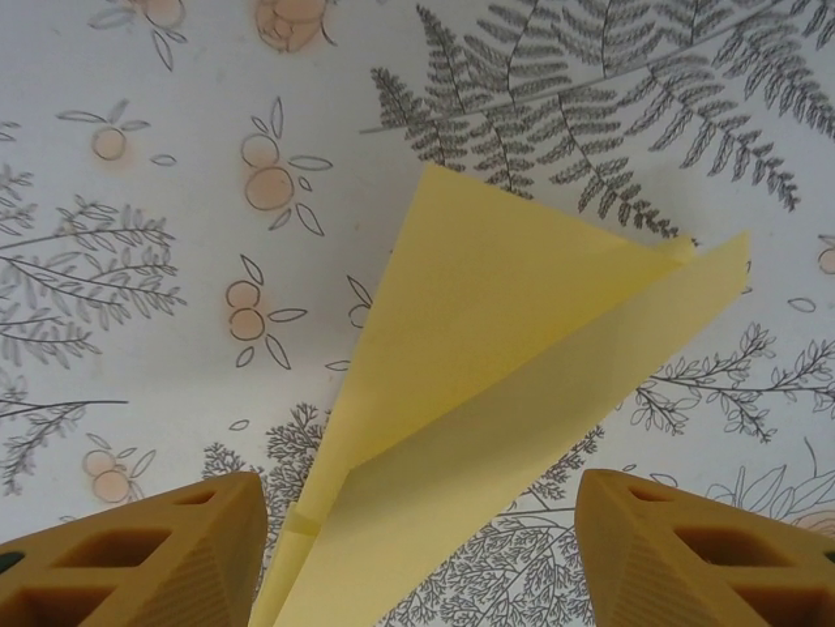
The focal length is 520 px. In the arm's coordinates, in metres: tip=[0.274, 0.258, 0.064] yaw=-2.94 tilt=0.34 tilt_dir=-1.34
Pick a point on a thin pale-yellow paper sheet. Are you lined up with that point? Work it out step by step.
Thin pale-yellow paper sheet: pixel (517, 320)
Going straight down, the gripper lands at: (423, 416)
Gap right in the picture ~ 0.026 m
Gap up in the picture ~ 0.026 m
Picture right, in the arm's axes = (cos(yaw), sin(yaw)) = (cos(-2.94), sin(-2.94)) = (-0.980, -0.200)
Picture up, in the arm's axes = (-sin(yaw), cos(yaw)) = (0.200, -0.980)
Move = gap right * picture right + gap up * picture up = 0.026 * (-0.980, -0.200) + 0.026 * (0.200, -0.980) = (-0.020, -0.031) m
Goal = tip + move = (0.274, 0.258) + (-0.020, -0.031) = (0.254, 0.227) m
Length of the move = sqrt((-0.020)**2 + (-0.031)**2) = 0.037 m
Lined up (within 0.02 m)? 0.037 >= 0.02, so no
